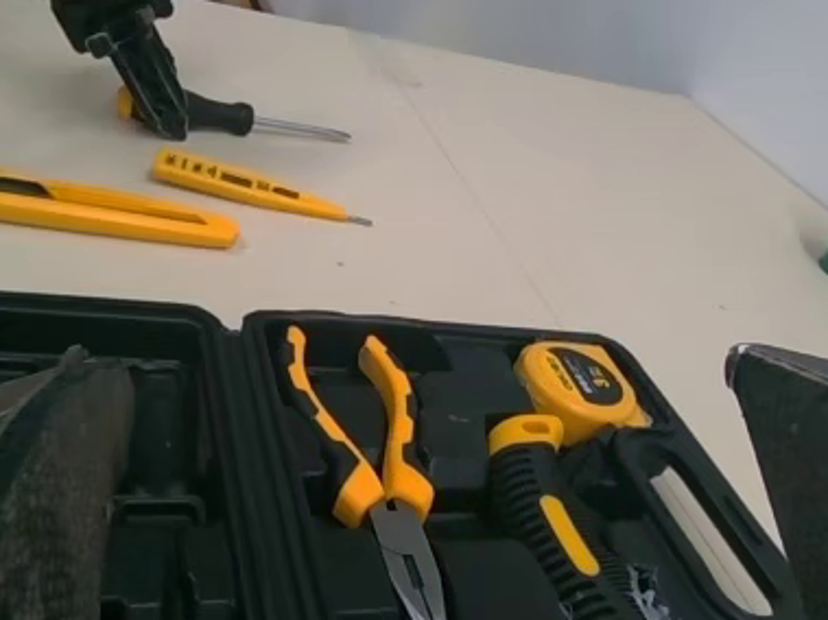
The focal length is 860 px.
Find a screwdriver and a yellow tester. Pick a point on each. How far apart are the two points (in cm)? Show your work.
Screwdriver: at (178, 169), depth ≈ 47.9 cm
Yellow tester: at (571, 380), depth ≈ 37.1 cm
Difference in the image plane ≈ 22.1 cm
Depth difference = 47.9 − 37.1 = 10.8 cm
Total distance = √(difference in the image plane² + depth difference²) = √(22.1² + 10.8²) = 24.6 cm
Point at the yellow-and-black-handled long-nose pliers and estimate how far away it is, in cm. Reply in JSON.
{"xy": [392, 496], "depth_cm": 29.4}
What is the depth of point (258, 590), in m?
0.248
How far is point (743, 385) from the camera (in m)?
0.098
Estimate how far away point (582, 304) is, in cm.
51.2
